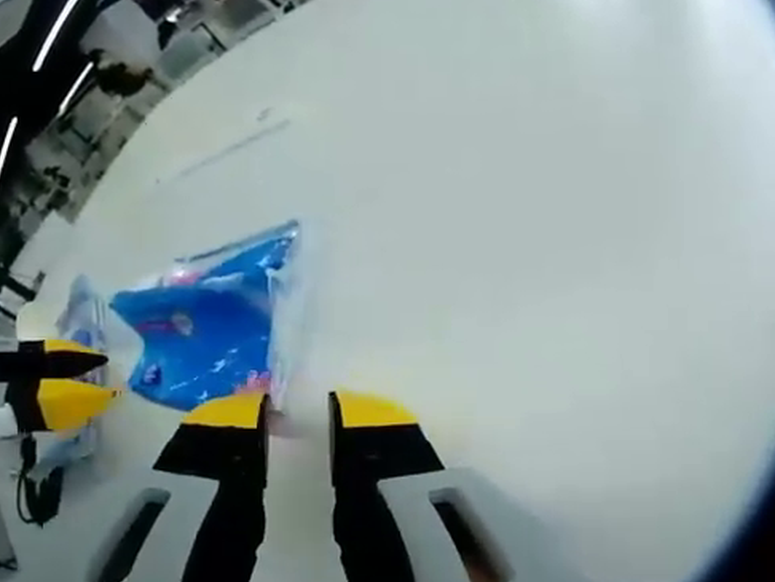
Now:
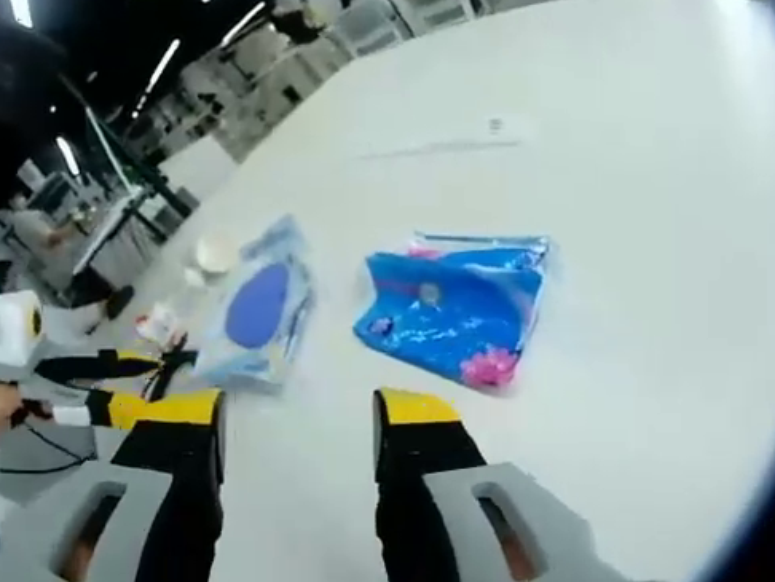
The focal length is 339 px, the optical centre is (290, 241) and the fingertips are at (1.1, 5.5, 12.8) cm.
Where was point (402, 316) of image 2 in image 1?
[166, 358]
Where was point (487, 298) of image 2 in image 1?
[237, 314]
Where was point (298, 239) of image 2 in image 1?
[93, 299]
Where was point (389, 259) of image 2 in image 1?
[131, 297]
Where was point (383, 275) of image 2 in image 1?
[138, 316]
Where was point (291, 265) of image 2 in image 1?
[91, 328]
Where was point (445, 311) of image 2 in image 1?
[204, 341]
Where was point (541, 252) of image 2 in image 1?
[291, 237]
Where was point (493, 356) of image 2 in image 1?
[256, 382]
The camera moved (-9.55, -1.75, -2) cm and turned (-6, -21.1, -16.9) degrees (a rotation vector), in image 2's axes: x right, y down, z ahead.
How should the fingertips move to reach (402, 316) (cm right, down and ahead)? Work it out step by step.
In image 1: (166, 358)
Lens distortion: too large to triangulate
Estimated depth ≈ 22.7 cm
Right of the camera ≈ 8.0 cm
Down from the camera ≈ 5.3 cm
Offset = (right, down, depth) - fingertips = (8.0, 5.3, 22.7) - (1.1, 5.5, 12.8) = (6.9, -0.2, 9.9) cm
Is that point where the fingertips would close? no
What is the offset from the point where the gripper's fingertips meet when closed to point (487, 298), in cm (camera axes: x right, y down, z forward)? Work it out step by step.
In image 1: (237, 314)
Lens distortion: too large to triangulate
Estimated depth ≈ 18.3 cm
Right of the camera ≈ 12.2 cm
Down from the camera ≈ 3.6 cm
Offset = (right, down, depth) - fingertips = (12.2, 3.6, 18.3) - (1.1, 5.5, 12.8) = (11.1, -1.9, 5.5) cm
Is that point where the fingertips would close? no
